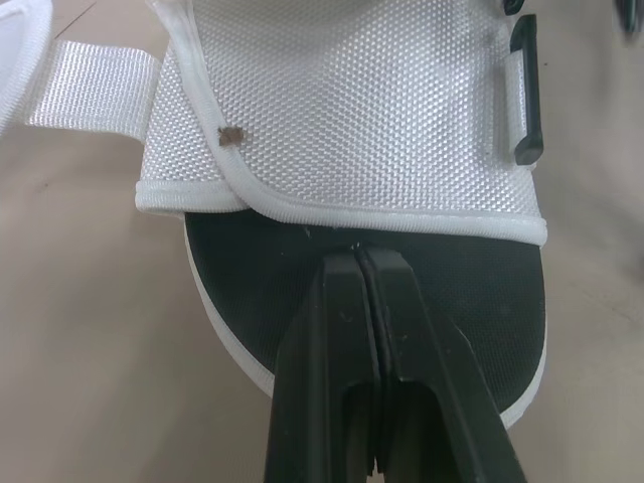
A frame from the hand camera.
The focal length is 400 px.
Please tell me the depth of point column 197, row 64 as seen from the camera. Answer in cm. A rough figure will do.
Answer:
11
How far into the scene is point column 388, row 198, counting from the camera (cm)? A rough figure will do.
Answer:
10
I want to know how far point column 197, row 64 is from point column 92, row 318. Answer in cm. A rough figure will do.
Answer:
8
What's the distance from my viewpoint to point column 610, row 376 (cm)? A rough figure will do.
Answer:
10
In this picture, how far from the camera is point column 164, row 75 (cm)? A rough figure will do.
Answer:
11
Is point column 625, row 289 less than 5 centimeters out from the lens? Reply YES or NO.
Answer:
NO
